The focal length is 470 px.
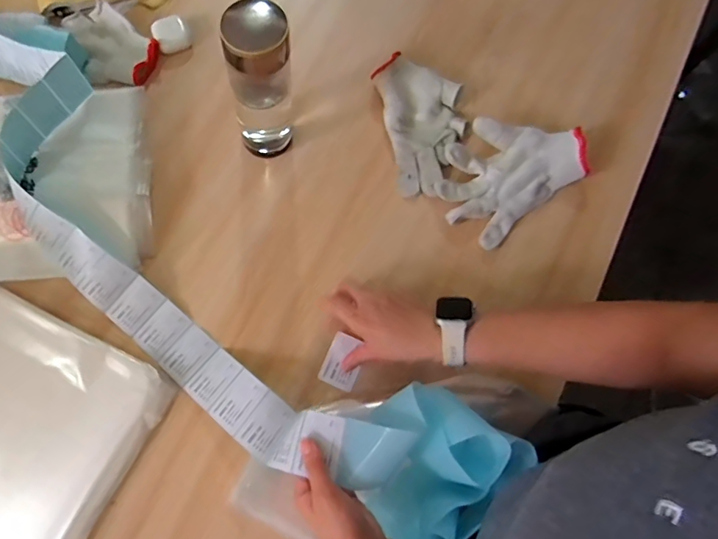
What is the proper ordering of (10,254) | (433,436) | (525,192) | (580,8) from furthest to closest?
(580,8) → (525,192) → (10,254) → (433,436)

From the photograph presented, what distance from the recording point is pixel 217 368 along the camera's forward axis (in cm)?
50.3

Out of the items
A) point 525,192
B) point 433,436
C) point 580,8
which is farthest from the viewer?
point 580,8

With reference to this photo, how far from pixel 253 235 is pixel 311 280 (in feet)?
0.296

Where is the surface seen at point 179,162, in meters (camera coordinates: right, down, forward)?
(-0.223, -0.132, 0.554)

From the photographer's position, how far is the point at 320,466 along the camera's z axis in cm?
42.6

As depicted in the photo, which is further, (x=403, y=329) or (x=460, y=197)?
(x=460, y=197)

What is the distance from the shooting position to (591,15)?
2.173 ft

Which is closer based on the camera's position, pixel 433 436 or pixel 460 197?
pixel 433 436

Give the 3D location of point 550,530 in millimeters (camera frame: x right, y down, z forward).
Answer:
(103, 144, 273)

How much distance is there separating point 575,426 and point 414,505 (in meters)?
0.180

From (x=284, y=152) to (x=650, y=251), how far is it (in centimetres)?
122.9

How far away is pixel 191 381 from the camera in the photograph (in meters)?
0.499

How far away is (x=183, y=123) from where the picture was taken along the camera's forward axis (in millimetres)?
566

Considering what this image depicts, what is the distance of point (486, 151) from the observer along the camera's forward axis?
0.612m

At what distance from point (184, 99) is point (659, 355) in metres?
0.561

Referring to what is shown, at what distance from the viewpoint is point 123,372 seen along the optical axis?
47.6 cm

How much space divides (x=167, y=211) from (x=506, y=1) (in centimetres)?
53.0

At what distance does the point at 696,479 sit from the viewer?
241 millimetres

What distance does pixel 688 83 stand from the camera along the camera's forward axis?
5.465ft

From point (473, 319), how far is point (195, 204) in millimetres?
342

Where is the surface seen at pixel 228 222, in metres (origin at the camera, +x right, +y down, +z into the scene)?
(-0.162, -0.057, 0.556)

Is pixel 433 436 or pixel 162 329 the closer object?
pixel 433 436
